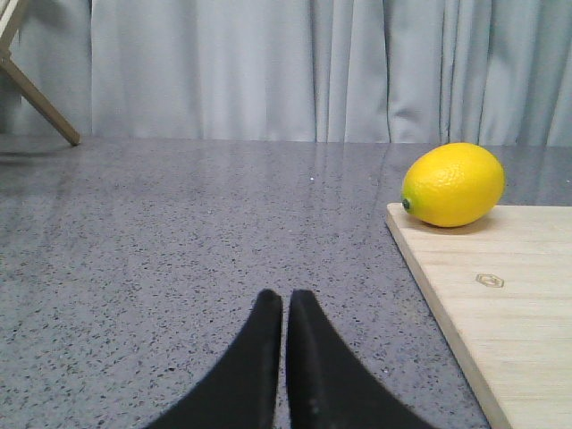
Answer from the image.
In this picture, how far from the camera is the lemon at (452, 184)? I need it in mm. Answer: About 337 millimeters.
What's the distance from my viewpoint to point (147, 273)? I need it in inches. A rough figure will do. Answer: About 13 inches.
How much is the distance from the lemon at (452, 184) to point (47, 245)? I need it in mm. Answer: About 330 millimeters.
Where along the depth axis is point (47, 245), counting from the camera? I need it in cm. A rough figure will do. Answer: About 37 centimeters.
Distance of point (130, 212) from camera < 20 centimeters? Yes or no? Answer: No.
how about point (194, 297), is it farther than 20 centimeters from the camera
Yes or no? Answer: Yes.
